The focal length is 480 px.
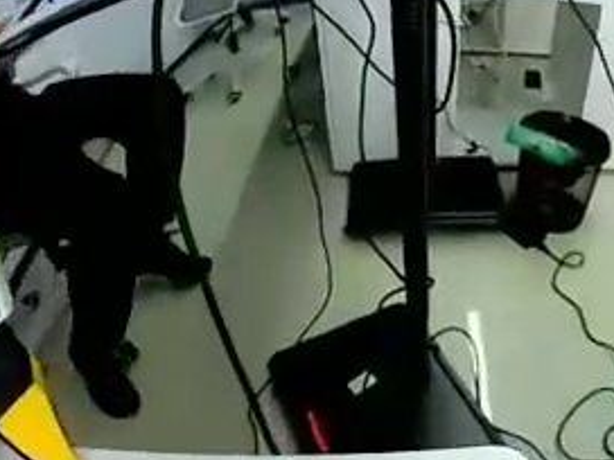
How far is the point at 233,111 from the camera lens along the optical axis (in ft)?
7.457

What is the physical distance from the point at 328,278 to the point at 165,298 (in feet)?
1.623

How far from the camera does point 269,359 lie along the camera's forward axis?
3.677 feet

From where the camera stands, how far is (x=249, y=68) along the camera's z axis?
2.710 m

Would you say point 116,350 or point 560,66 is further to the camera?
point 560,66

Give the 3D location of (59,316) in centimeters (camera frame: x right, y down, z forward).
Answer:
(-84.3, 24.0, 142.9)

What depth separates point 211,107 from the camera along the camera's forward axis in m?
2.386

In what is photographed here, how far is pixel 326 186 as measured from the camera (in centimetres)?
162.5

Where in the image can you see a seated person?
(39, 161)

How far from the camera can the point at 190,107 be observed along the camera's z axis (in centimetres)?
245.7

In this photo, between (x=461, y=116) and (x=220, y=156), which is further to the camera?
(x=220, y=156)

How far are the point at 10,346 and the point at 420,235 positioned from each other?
0.556 metres

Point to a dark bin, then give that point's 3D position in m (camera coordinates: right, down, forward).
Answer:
(556, 167), at (0.641, -0.187, 1.128)

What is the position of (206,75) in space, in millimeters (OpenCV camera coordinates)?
(-646, -959, 2798)

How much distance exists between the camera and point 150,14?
8.461ft

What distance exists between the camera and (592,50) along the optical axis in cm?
118.4

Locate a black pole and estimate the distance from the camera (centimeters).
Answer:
(416, 116), 51.4 centimeters

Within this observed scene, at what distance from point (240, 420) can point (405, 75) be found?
32.78 inches

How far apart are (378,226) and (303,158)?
1.796ft

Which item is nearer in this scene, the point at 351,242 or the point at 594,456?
the point at 594,456
